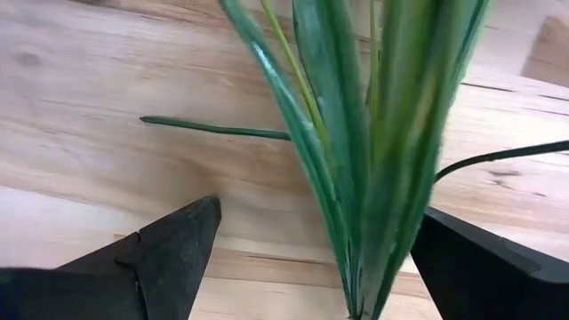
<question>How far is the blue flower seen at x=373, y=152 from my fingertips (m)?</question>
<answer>0.03</answer>
